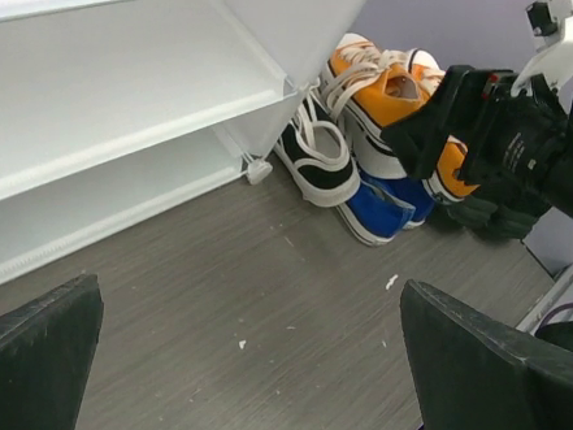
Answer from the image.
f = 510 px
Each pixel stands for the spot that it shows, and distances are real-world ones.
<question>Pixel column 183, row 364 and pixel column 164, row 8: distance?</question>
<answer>I get 37.4 cm.</answer>
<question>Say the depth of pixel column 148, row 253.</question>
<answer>Pixel column 148, row 253 sits about 55.4 cm away.</answer>
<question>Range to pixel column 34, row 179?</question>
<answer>That's 37.5 cm.</answer>
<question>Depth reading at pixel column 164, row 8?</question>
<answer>Somewhere near 53.5 cm.</answer>
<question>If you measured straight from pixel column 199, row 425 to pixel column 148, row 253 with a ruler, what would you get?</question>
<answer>Around 18.9 cm, point to point.</answer>
